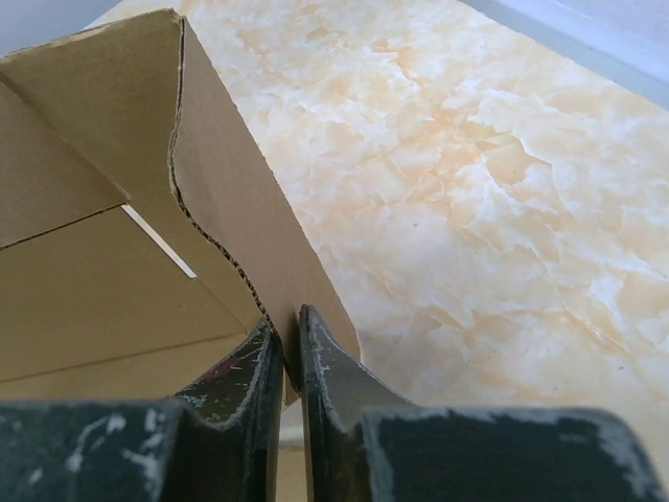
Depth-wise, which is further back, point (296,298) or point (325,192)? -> point (325,192)
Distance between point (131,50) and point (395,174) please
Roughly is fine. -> approx. 19 centimeters
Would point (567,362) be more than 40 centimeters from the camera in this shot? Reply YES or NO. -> NO
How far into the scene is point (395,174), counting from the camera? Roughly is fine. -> approx. 29 centimeters
